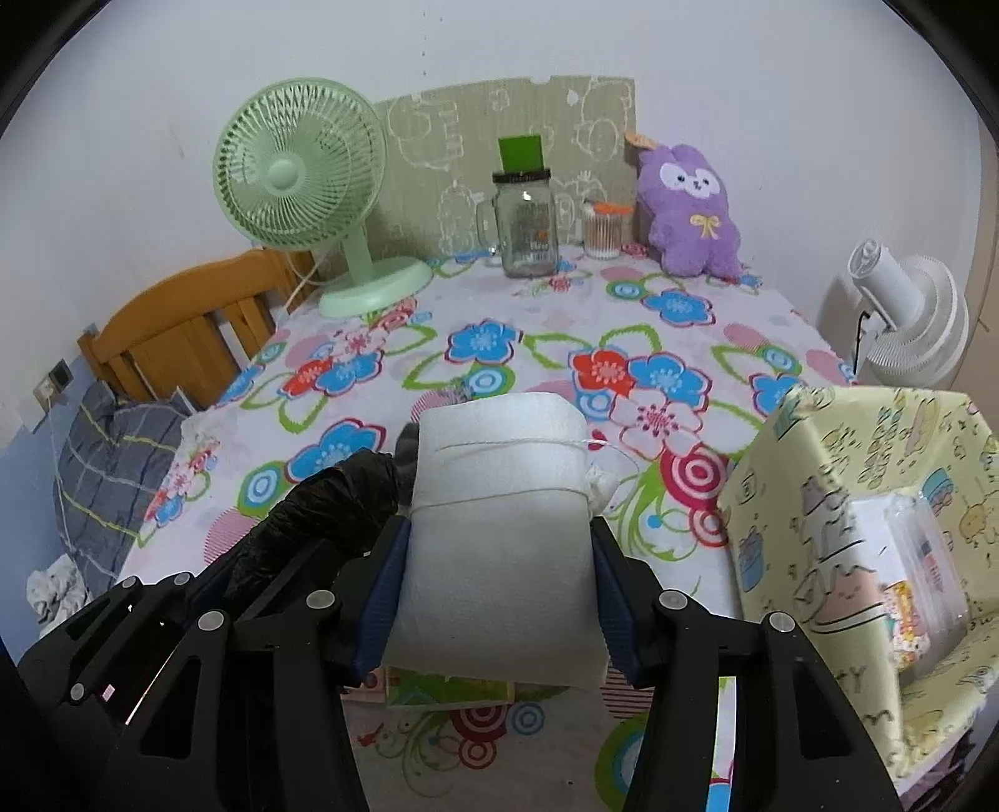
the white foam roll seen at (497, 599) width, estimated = 0.052 m
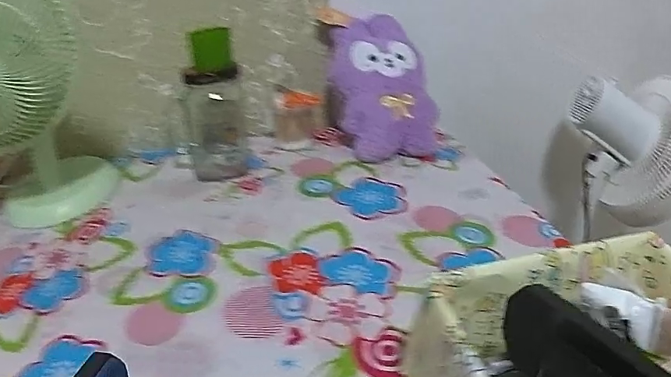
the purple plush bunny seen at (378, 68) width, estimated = 0.116 m
